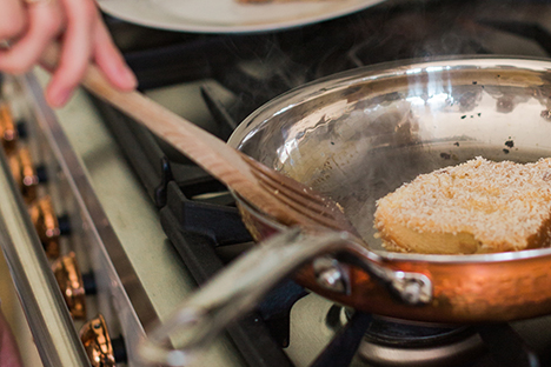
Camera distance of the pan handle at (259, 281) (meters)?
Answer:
0.952m
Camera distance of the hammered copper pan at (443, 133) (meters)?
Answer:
1.207m
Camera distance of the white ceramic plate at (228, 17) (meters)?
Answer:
1.420m
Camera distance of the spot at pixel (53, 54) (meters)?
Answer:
1.075m
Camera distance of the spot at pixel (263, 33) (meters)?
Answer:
1.415m
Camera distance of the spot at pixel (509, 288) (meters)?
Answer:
1.012m
